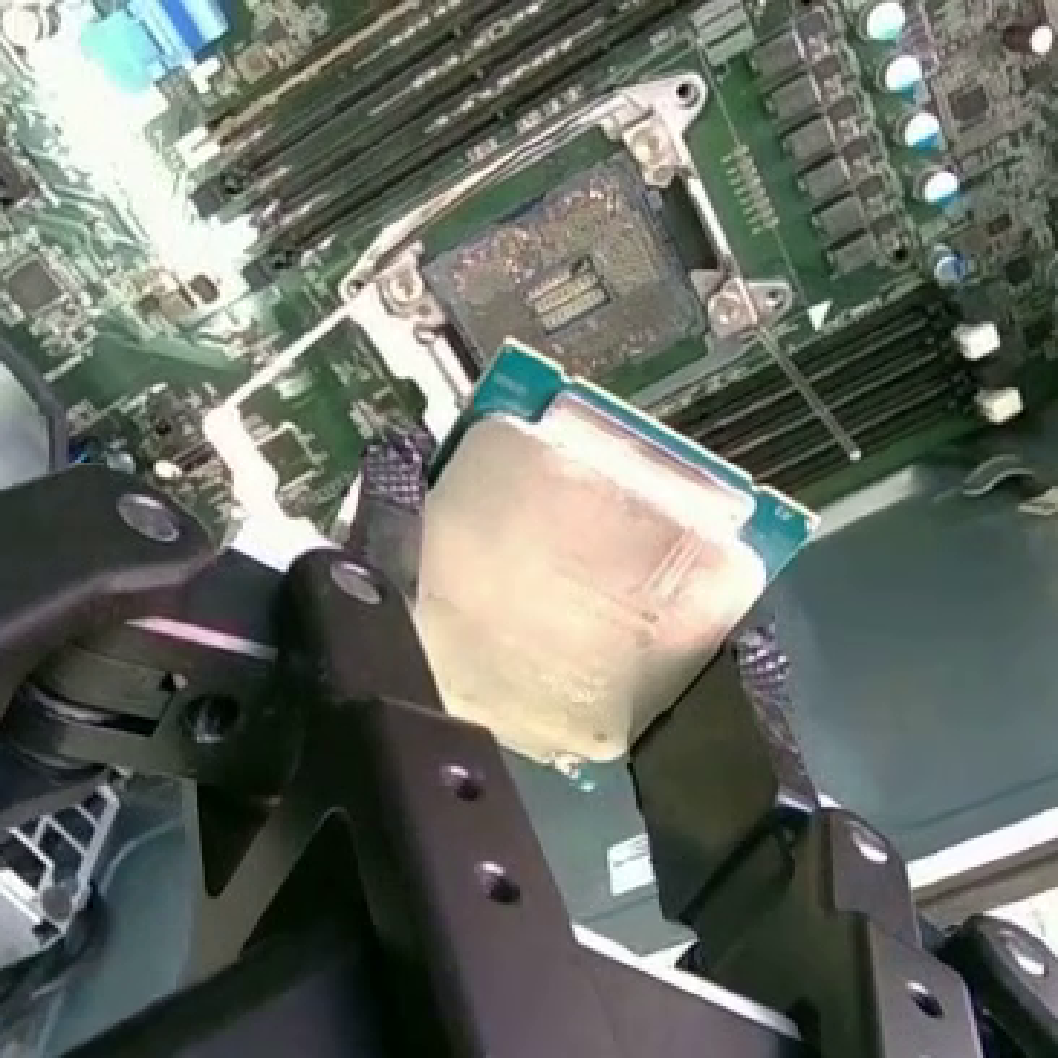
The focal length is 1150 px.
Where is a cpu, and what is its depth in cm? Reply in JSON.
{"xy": [591, 565], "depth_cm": 14.1}
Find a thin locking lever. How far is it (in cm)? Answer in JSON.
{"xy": [807, 391], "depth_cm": 31.0}
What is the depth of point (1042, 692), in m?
0.242
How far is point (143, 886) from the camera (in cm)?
38.3
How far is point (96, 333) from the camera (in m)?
0.310
